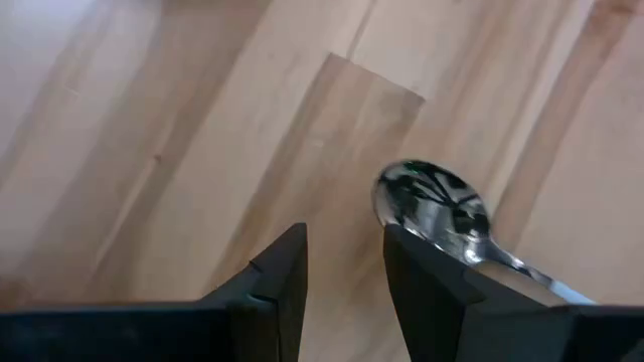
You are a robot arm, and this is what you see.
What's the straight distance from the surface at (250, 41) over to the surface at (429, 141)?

approximately 8.4 cm

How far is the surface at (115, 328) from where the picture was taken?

approximately 3.4 cm

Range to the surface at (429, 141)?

approximately 13.2 cm

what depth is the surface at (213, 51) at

approximately 13.3 cm

